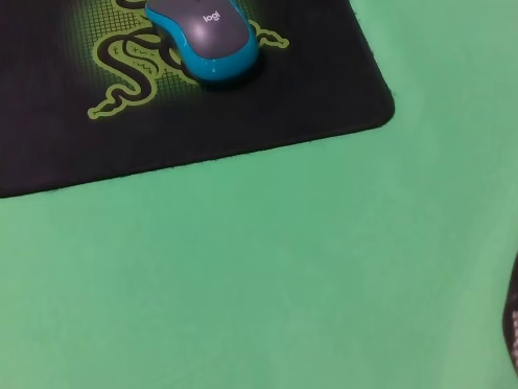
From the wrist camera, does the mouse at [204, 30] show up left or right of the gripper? Left.
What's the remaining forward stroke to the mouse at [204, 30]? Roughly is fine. 31cm.
